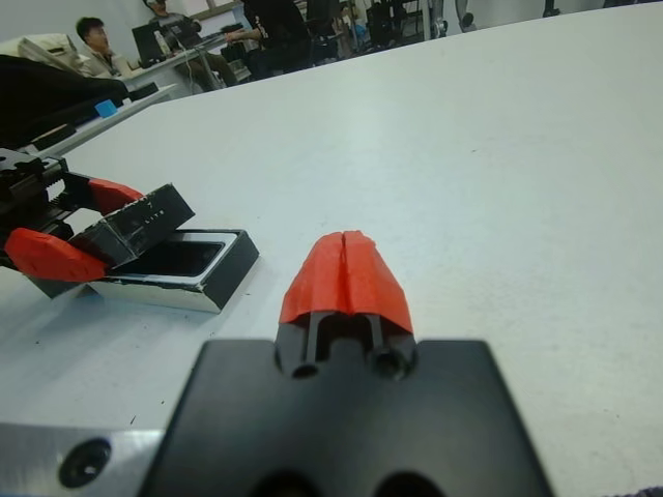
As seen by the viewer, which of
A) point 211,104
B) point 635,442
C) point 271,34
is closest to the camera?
point 635,442

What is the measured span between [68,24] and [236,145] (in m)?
2.831

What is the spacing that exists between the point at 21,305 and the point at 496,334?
33.6cm

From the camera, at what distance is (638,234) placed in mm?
137

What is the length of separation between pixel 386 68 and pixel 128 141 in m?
0.510

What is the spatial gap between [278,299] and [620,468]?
0.474 feet

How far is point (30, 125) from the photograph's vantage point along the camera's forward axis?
0.873 meters

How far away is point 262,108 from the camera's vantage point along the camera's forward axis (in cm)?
50.6

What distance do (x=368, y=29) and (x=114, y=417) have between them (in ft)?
11.308

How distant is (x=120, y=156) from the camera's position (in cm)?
52.2

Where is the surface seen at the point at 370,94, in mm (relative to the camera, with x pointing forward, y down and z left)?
(404, -227, -37)

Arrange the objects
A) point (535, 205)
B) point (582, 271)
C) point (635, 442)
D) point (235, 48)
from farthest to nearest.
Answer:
point (235, 48) > point (535, 205) > point (582, 271) > point (635, 442)

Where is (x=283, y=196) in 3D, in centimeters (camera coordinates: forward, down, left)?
(25.7, -6.0, 4.9)

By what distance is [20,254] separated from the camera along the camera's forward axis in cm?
17.3

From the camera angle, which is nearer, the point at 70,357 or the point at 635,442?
the point at 635,442

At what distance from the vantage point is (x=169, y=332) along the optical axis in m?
0.170

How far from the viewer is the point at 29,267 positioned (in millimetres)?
177

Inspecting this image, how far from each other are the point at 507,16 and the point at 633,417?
3.037 metres

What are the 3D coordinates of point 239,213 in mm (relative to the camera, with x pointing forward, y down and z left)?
(254, -45, 84)

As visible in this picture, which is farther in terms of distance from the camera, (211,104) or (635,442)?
(211,104)

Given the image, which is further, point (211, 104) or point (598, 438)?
point (211, 104)

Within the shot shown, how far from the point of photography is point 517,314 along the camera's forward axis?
12.4 cm

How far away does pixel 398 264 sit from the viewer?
0.162 m
